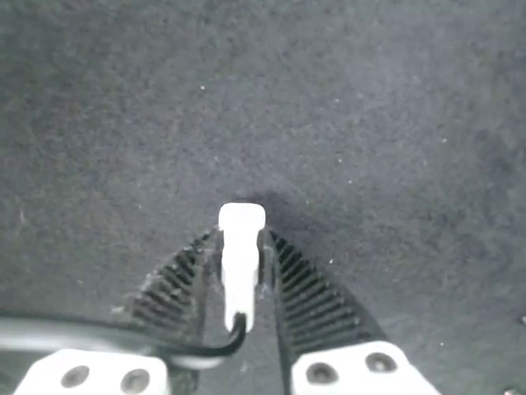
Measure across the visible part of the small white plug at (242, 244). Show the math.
Actual size ≈ 3.5 cm
Endpoints: (242, 203), (242, 313)
Apparent size = 313 − 203 = 110 px
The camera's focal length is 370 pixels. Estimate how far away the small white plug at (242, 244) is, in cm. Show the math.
Depth = focal length × actual size / apparent size = 370 × 3.5 / 110 = 11.8 cm
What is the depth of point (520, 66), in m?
0.097
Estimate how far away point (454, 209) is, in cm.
11.8
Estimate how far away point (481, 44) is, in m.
0.095
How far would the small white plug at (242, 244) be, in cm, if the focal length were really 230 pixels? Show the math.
Depth = focal length × actual size / apparent size = 230 × 3.5 / 110 = 7.3 cm
